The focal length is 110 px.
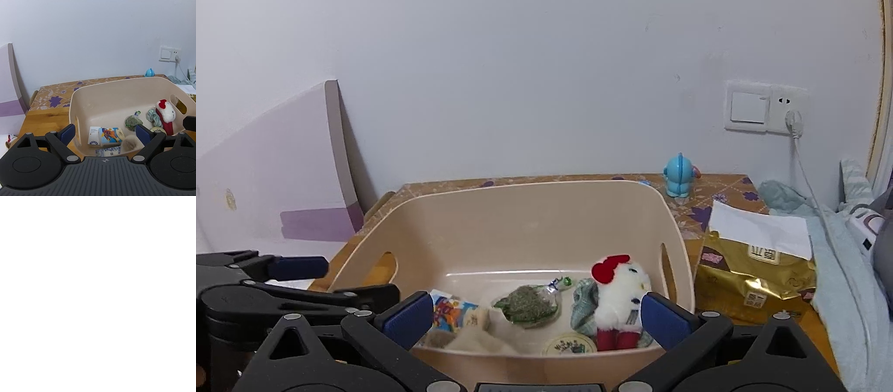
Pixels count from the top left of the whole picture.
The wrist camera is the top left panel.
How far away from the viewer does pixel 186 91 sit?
13.09 inches

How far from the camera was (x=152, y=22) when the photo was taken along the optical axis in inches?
16.93

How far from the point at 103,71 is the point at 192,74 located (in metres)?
0.66

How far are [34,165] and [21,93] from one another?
666 millimetres

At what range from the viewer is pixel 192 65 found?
591 mm

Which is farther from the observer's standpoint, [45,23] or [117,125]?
[45,23]

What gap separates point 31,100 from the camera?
47.2 centimetres

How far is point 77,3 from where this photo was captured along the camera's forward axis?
1.170ft

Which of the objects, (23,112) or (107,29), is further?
(23,112)

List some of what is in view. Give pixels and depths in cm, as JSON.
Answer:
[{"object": "beige bin", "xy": [121, 84], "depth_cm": 31.9}]

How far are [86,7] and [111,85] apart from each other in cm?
37.9

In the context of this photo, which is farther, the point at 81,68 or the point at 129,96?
the point at 81,68

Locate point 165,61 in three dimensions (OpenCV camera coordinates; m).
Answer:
(0.402, -0.224, 0.562)

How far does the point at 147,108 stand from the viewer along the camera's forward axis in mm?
365

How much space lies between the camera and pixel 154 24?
43.4 centimetres

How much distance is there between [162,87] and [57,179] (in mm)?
374

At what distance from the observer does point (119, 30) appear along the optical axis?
0.45 meters

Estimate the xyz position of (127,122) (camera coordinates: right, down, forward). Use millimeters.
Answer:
(82, 68, 307)
